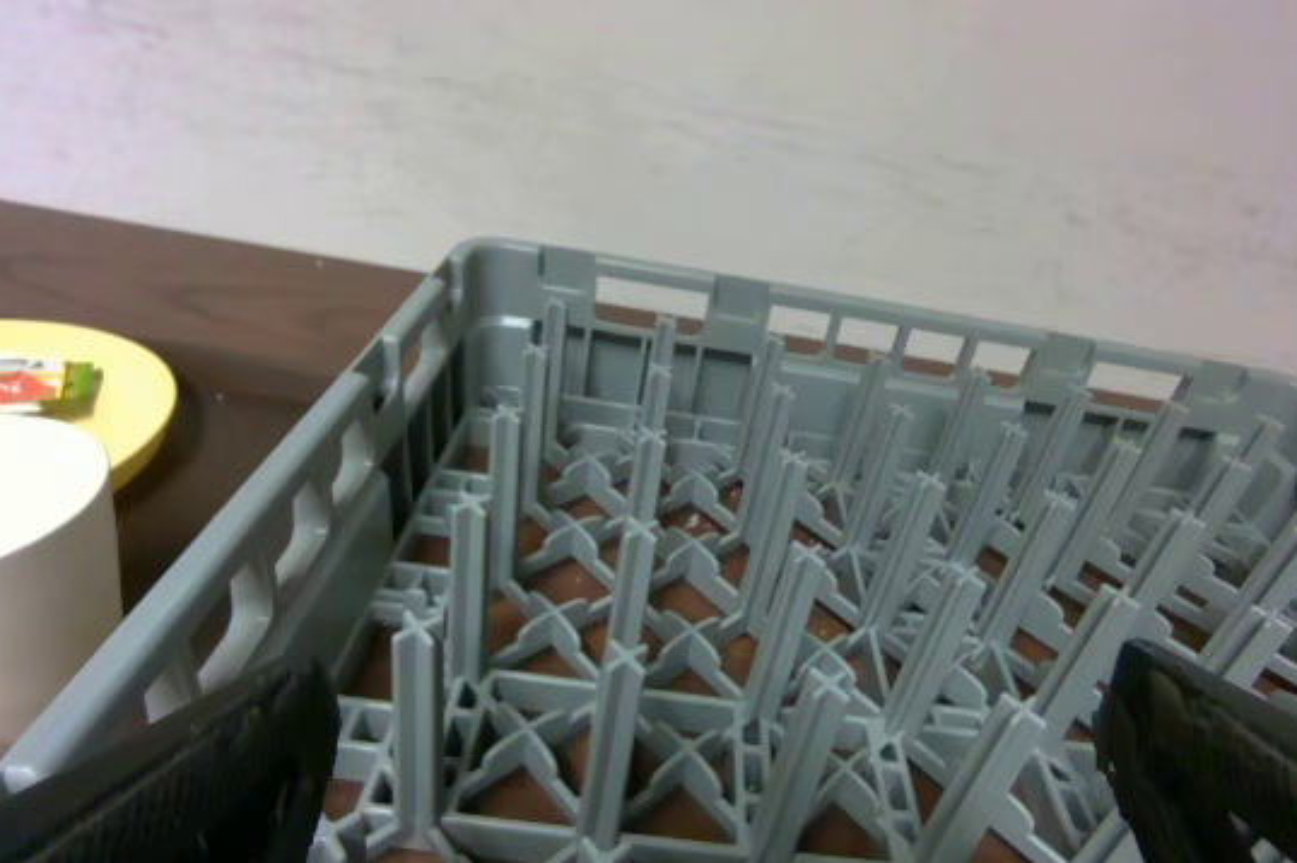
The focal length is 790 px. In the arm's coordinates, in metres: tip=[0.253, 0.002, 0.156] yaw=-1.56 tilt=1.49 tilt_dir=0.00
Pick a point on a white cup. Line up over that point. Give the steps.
White cup: pixel (27, 521)
Going straight down, the gripper lands: below the image
Error right in the image ≈ -0.175 m
Error up in the image ≈ 0.104 m
Image right, in the arm's axes = (cos(yaw), sin(yaw)) = (cos(-1.56), sin(-1.56)) = (0.011, -1.000)
Image up, in the arm's axes = (-sin(yaw), cos(yaw)) = (1.000, 0.011)
Move = error right × image right + error up × image up = -0.175 × (0.011, -1.000) + 0.104 × (1.000, 0.011) = (0.102, 0.176) m
Target = tip + move = (0.253, 0.002) + (0.102, 0.176) = (0.355, 0.178) m
Distance to move = √(0.102² + 0.176²) = 0.203 m
Lined up before moving (within 0.02 m)? 0.203 ≥ 0.02, so no
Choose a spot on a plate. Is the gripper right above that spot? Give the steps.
Plate: pixel (136, 401)
Going straight down, the gripper lands: below the image
Error right in the image ≈ -0.262 m
Error up in the image ≈ 0.269 m
Image right, in the arm's axes = (cos(yaw), sin(yaw)) = (cos(-1.56), sin(-1.56)) = (0.011, -1.000)
Image up, in the arm's axes = (-sin(yaw), cos(yaw)) = (1.000, 0.011)
Move = error right × image right + error up × image up = -0.262 × (0.011, -1.000) + 0.269 × (1.000, 0.011) = (0.266, 0.265) m
Target = tip + move = (0.253, 0.002) + (0.266, 0.265) = (0.519, 0.267) m
Distance to move = √(0.266² + 0.265²) = 0.375 m
Lined up (within 0.02 m)? 0.375 ≥ 0.02, so no
